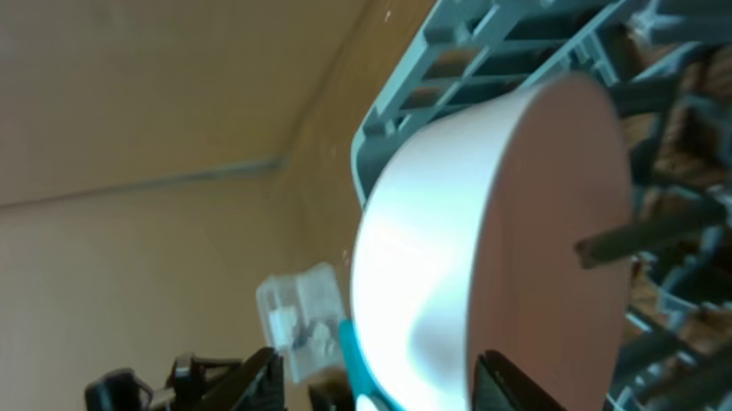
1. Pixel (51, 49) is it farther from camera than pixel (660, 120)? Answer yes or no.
yes
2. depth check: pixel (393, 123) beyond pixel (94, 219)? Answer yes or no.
no
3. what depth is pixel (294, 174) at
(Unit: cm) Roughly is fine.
90 cm or so.
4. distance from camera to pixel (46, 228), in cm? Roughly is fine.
It's about 101 cm away.
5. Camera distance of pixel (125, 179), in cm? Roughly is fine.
I'd say 98 cm.
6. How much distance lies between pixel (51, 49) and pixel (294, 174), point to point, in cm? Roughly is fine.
Around 50 cm.
